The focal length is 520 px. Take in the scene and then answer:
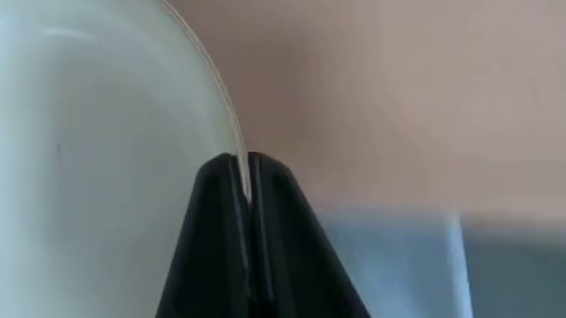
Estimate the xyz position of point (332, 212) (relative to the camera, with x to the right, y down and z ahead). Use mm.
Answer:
(17, 19, 186)

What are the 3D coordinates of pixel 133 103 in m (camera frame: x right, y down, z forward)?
(-0.046, -0.017, 0.156)

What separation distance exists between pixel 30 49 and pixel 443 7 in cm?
14.1

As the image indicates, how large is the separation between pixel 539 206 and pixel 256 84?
4.04 inches

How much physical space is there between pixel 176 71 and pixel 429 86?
0.295 feet

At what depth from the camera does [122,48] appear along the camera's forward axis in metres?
0.154

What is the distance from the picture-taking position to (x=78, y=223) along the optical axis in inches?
6.22

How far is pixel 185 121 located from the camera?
15.2 cm

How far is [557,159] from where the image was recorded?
0.600 feet

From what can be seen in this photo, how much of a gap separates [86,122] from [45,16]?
0.115 feet

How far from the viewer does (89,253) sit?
0.157 meters

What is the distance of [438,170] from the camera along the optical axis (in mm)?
185

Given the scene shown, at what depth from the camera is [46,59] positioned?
0.157m

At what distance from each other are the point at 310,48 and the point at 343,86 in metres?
0.019

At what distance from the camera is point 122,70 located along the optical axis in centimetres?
15.6

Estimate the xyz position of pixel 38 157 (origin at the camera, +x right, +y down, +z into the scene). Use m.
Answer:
(-0.079, -0.001, 0.159)

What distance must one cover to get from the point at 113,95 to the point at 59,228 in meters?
0.046

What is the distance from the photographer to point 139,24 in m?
0.149
